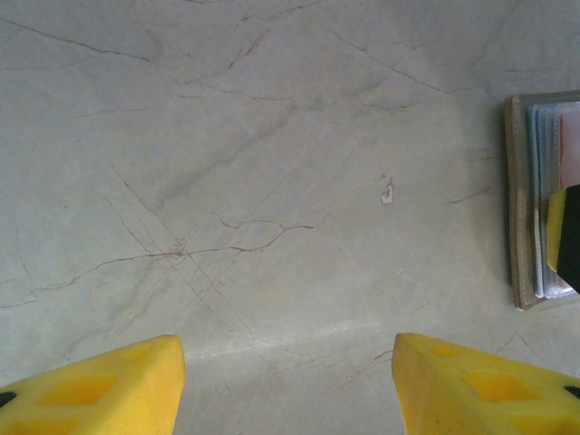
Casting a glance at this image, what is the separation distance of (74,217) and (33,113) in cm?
3.5

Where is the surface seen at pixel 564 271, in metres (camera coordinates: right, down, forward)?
(0.115, 0.022, 0.145)

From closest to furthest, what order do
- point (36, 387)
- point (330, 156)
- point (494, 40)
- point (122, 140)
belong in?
1. point (36, 387)
2. point (122, 140)
3. point (330, 156)
4. point (494, 40)

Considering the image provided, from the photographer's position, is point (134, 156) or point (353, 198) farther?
point (353, 198)

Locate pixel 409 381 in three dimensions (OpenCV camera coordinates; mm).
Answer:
(29, 38, 83)

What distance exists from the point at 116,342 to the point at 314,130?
0.348ft

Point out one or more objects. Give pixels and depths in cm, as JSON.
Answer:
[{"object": "holder", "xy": [530, 209], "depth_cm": 16.8}]

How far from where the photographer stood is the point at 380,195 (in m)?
0.15

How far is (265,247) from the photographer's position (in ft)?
0.45

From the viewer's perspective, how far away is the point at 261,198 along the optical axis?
13.6cm

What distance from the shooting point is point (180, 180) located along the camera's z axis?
4.96 inches

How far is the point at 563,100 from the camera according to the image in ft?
0.57

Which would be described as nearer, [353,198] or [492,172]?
[353,198]

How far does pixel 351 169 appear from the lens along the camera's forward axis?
14.7cm

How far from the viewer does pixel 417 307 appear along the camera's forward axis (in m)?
0.16

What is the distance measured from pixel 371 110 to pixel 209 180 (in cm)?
7.3

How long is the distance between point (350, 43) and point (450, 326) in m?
0.14

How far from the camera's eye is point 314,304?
5.71 inches
